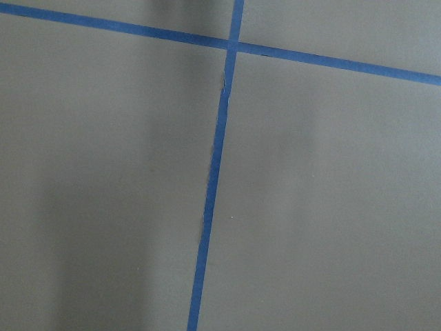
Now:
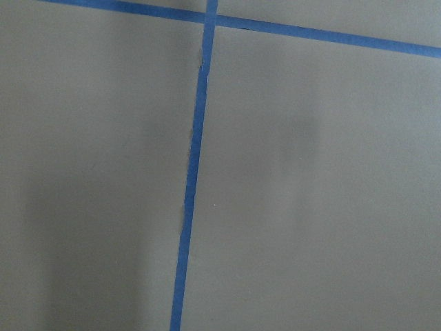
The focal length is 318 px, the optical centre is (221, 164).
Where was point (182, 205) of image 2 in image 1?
[202, 216]
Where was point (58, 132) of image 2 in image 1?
[89, 145]
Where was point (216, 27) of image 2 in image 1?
[238, 53]
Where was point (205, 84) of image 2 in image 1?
[226, 105]
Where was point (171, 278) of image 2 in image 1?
[189, 285]
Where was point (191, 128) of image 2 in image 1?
[212, 145]
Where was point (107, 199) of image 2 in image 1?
[132, 209]
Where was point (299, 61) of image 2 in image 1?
[313, 85]
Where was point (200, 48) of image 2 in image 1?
[223, 72]
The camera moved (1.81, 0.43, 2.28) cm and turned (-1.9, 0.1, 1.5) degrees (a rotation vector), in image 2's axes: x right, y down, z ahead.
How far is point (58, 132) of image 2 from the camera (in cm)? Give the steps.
In image 1: (89, 145)
Lens distortion: small
Corrected for the turn = (89, 145) rotated by (1.9, -0.1, -1.5) degrees = (87, 138)
Disparity in x = 87 - 58 = 29 px
Pixels from centre = 87 - 221 = -134 px
Depth = (focal length · move right - pixels from centre · move ahead) / disparity = (318 · 1.81 - (-134) · 2.28) / 29 = (575.58 - (-305.52)) / 29 = 881.1 / 29 = 30.4 cm
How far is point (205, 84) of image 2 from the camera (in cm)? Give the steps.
In image 1: (226, 105)
Lens distortion: small
Corrected for the turn = (226, 105) rotated by (1.9, -0.1, -1.5) degrees = (224, 94)
Disparity in x = 224 - 205 = 19 px
Pixels from centre = 224 - 221 = 3 px
Depth = (focal length · move right - pixels from centre · move ahead) / disparity = (318 · 1.81 - 3 · 2.28) / 19 = (575.58 - 6.84) / 19 = 568.74 / 19 = 29.9 cm
